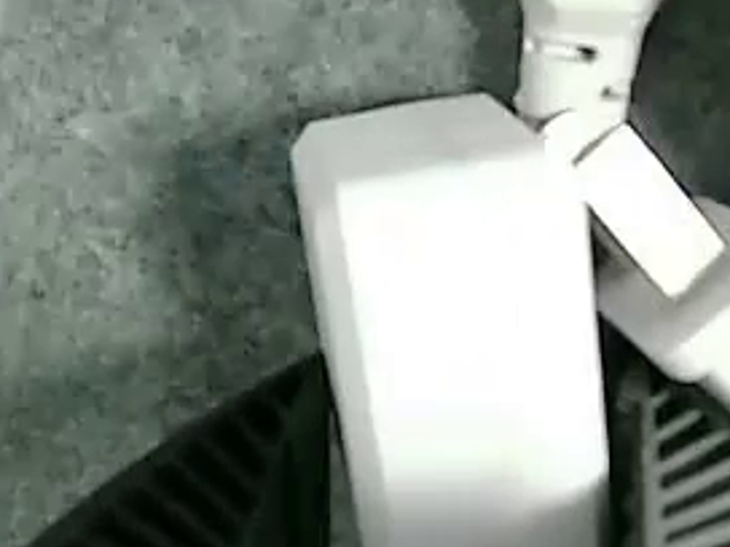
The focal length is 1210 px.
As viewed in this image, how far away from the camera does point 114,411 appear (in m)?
0.126

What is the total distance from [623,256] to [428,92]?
0.95 inches

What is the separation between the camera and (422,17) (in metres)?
0.108

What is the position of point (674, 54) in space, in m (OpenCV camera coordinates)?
(0.029, -0.021, 0.113)

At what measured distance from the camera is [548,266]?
0.339 ft

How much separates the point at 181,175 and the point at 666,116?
0.047 metres

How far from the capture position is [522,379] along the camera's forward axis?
106 mm

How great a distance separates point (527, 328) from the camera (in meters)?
0.104

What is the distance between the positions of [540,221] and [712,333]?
1.9 cm

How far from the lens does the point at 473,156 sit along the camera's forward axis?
101 mm

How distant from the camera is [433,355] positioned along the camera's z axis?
0.105 metres

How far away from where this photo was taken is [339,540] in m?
0.129

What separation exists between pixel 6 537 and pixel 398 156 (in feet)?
0.209

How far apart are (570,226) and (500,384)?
15 millimetres

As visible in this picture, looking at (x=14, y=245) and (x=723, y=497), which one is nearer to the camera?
(x=723, y=497)

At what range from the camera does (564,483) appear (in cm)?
10.8

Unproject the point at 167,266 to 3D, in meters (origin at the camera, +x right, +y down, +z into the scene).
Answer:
(-0.019, -0.001, 0.120)

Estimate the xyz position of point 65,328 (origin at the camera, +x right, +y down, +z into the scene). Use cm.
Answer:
(-3.0, 0.6, 12.4)
